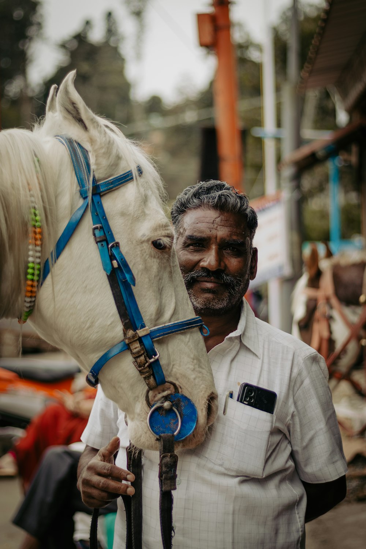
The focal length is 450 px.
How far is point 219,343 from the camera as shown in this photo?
5.87 feet

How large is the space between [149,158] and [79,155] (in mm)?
360

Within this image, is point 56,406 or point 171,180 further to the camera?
point 171,180

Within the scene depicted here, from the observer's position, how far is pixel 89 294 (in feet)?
4.53

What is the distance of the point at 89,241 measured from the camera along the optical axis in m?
1.38

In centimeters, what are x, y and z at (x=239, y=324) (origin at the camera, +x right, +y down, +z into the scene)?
(22, 19, 172)

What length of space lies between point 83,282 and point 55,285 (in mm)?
85

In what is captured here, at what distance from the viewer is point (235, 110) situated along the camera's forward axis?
4.48 m

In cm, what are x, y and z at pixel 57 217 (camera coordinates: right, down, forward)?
(-39, -17, 138)

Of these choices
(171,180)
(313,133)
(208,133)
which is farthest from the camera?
(171,180)

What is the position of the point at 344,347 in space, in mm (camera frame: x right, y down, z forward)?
(1499, 682, 4156)

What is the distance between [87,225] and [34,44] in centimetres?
1362

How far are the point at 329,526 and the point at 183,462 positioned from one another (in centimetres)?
302

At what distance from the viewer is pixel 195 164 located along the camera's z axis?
1166 inches

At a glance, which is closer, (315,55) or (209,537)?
(209,537)

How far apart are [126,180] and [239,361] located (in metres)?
0.77

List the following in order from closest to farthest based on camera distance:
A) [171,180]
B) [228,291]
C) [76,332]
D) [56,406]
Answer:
[76,332], [228,291], [56,406], [171,180]

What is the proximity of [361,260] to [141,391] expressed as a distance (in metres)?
3.62

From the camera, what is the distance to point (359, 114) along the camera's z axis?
212 inches

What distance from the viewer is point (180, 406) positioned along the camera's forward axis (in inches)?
55.2

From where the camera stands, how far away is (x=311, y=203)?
2061 centimetres

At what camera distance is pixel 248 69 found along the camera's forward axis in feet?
69.0

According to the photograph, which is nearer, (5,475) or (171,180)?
(5,475)
